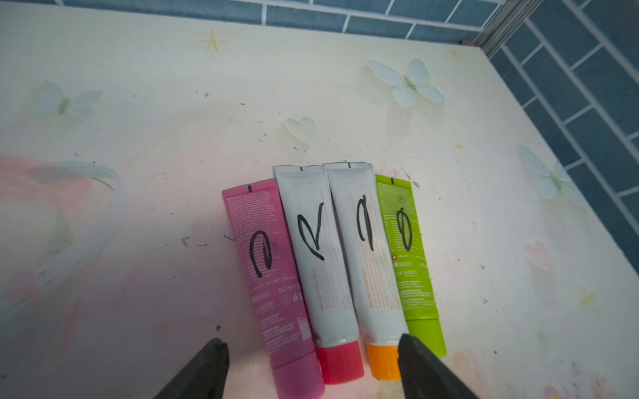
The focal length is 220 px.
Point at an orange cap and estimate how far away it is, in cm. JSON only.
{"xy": [384, 362], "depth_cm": 14.5}
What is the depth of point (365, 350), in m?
0.166
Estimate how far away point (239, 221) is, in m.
0.168
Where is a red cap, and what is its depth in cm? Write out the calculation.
Location: (340, 363)
Opposite edges: (321, 366), (361, 358)
Apparent size = √((361 − 321)² + (366 − 358)²) = 41 px
Physical size ≈ 2.5 cm
Depth = focal length × physical size / apparent size = 220 × 2.5 / 41 = 13.4 cm
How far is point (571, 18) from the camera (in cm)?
34.0
